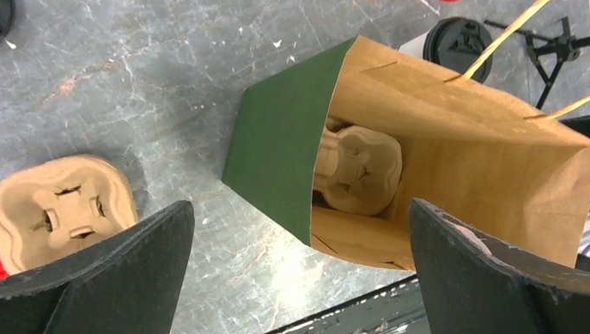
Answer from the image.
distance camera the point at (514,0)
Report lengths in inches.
22.8 inches
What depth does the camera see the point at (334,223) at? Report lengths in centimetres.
31.9 centimetres
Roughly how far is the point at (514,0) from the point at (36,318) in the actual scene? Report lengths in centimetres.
71.5 centimetres
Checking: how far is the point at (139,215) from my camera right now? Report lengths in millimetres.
410 millimetres
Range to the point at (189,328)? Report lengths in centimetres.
43.9 centimetres
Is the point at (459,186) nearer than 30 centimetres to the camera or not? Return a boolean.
false
